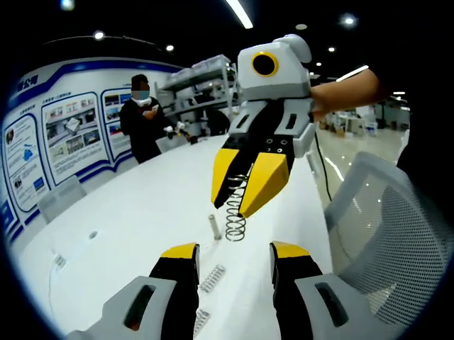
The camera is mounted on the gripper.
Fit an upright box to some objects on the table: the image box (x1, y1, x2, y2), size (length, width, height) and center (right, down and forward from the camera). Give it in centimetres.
- metal cylinder: [209, 215, 221, 240]; [1.3, 0.7, 5.5]; [-2.2, 11.4, 27.0] cm

